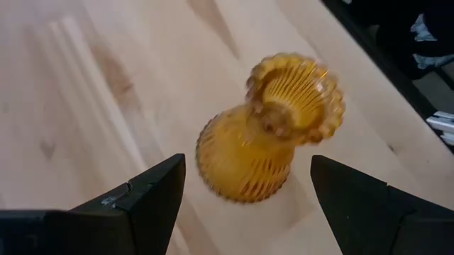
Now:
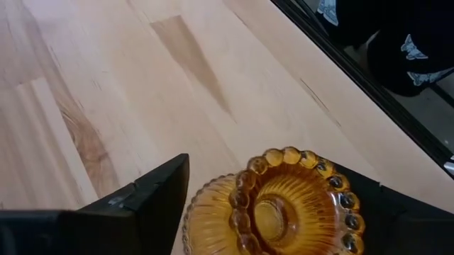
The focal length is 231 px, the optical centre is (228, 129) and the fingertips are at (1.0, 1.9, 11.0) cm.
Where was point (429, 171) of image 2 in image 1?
[413, 125]
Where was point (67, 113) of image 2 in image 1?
[95, 50]
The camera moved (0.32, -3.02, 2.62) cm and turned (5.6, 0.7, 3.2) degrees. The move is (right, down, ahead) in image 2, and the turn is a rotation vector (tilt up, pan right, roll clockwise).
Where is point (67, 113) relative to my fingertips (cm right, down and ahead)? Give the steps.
Match in image 1: (95, 50)
Lens distortion: small
With the camera's turn undone = (95, 50) rotated by (-5.6, -0.7, -3.2) degrees = (91, 81)
Parallax in y = 81 − 113 = -32 px
Pixels from centre = 81 − 129 = -48 px
Depth = (focal length × move down − pixels from centre × move ahead) ÷ parallax = (231 × (-3.02) − (-48) × 2.62) ÷ (-32) = (-697.62 − (-125.76)) ÷ (-32) = -571.86 ÷ (-32) = 17.9 cm
Right of the camera ≈ -12.7 cm
Down from the camera ≈ -1.2 cm
From the fingertips = (right, down, depth) − fingertips = (-12.7, -1.2, 17.9) − (1.0, 1.9, 11.0) = (-13.7, -3.1, 6.9) cm
If I closed now, would that point be between the fingertips? no
